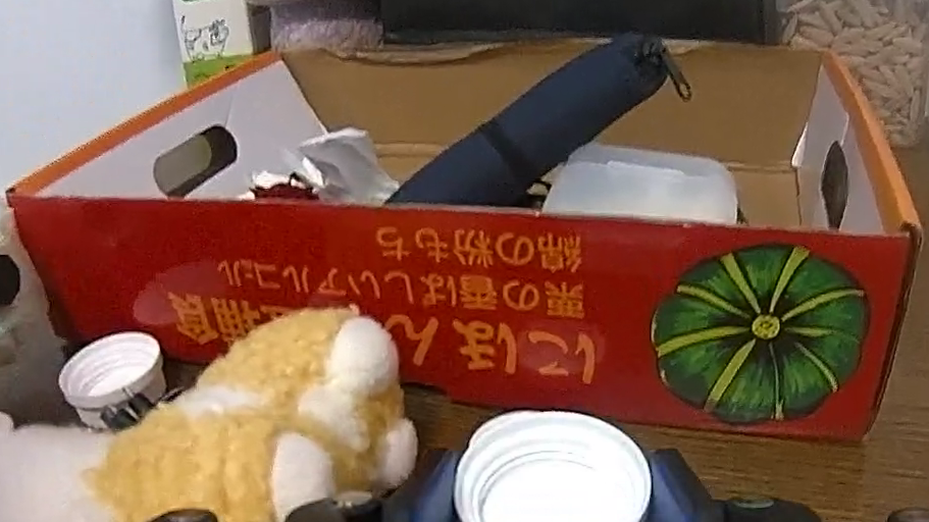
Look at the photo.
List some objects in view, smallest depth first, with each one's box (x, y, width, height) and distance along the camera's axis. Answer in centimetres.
1. red cardboard box: [10, 43, 911, 396]; 19.9 cm
2. dark blue folded umbrella: [390, 34, 300, 172]; 26.9 cm

